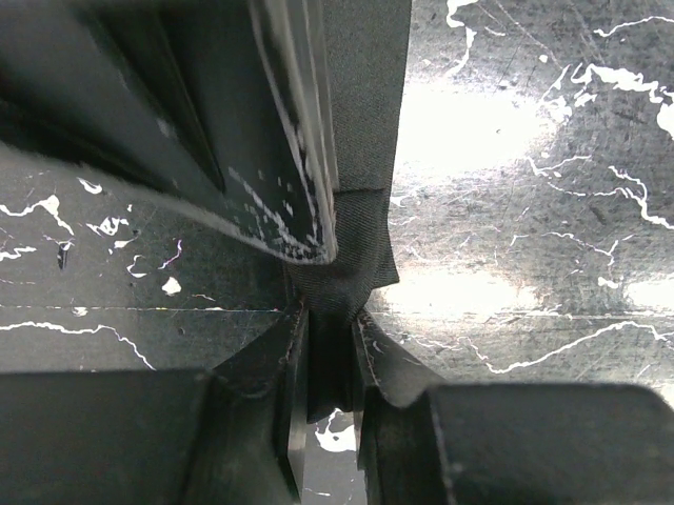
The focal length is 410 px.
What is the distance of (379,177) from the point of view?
0.14 metres

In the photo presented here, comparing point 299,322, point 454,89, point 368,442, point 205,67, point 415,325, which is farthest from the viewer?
point 415,325

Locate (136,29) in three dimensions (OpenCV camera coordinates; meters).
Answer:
(-0.026, -0.029, 0.053)

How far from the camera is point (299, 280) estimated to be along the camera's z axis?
136 mm

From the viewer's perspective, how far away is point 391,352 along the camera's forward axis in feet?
0.31

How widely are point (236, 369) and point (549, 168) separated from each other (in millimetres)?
127

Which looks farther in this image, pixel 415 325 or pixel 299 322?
pixel 415 325

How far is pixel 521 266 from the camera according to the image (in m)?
0.15

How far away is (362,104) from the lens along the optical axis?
0.13 metres

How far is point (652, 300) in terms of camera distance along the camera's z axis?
0.16 meters

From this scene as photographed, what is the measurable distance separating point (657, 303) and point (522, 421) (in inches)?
6.77

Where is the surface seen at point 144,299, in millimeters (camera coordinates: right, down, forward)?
(-72, 16, 151)

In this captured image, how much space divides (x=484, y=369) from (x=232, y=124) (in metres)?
0.14

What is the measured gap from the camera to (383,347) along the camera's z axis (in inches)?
3.88

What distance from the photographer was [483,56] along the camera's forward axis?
0.446 ft

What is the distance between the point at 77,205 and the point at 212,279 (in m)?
0.05
